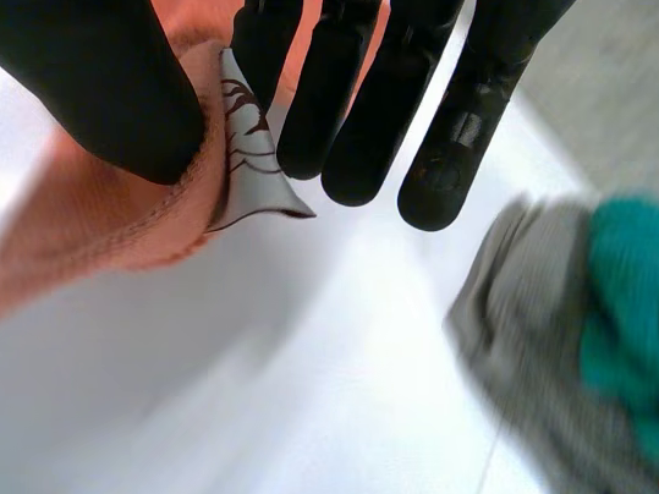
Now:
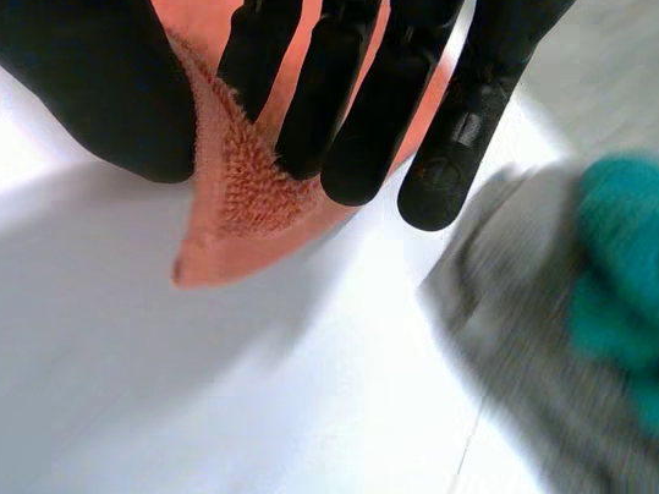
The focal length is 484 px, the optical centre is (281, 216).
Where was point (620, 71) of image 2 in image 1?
[630, 100]
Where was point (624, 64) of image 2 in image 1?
[634, 93]
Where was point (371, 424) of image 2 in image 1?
[401, 451]
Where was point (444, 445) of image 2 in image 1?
[465, 469]
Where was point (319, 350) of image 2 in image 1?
[356, 384]
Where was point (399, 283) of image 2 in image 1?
[423, 317]
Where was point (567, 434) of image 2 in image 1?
[576, 460]
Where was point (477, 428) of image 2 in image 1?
[494, 453]
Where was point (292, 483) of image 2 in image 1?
out of view
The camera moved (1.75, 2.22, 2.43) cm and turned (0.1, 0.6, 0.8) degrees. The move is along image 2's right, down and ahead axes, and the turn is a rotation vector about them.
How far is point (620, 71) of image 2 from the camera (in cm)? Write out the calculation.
Match in image 1: (630, 100)
Lens distortion: small
Without the rotation = (630, 100) rotated by (-0.1, -0.6, -0.8) degrees = (621, 97)
Shift in y = 97 - 71 = 26 px
Pixels from centre = 97 - 216 = -119 px
Depth = (focal length * move down - pixels from centre * move ahead) / shift = (484 * 2.22 - (-119) * 2.43) / 26 = (1074.48 - (-289.17)) / 26 = 1363.65 / 26 = 52.4 cm
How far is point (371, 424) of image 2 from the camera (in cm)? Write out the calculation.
Match in image 1: (401, 451)
Lens distortion: small
Without the rotation = (401, 451) rotated by (-0.1, -0.6, -0.8) degrees = (399, 450)
Shift in x = 399 - 371 = 28 px
Pixels from centre = 399 - 281 = 118 px
Depth = (focal length * move right - pixels from centre * move ahead) / shift = (484 * 1.75 - 118 * 2.43) / 28 = (847 - 286.74) / 28 = 560.26 / 28 = 20.0 cm
